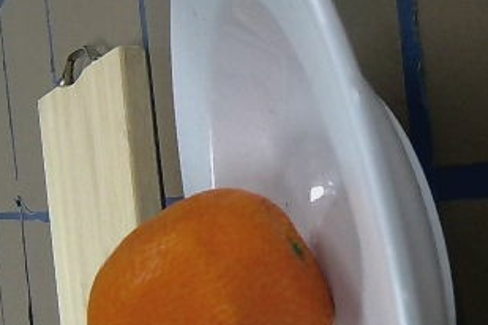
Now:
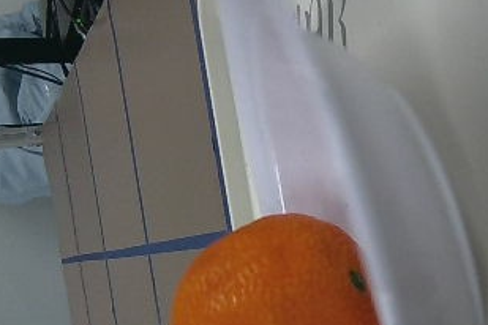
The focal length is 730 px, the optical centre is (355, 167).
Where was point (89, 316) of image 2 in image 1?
out of view
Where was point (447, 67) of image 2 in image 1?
out of view
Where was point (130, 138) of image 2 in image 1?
out of view
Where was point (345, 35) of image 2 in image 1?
out of view
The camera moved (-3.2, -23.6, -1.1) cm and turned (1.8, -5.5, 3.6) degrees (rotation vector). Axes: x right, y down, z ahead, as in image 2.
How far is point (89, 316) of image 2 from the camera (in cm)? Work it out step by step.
Same point in image 1: out of view, so can't triangulate
Depth ~ 105.4 cm
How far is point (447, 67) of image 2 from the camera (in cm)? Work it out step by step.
Same point in image 1: out of view, so can't triangulate
Depth ~ 23.0 cm
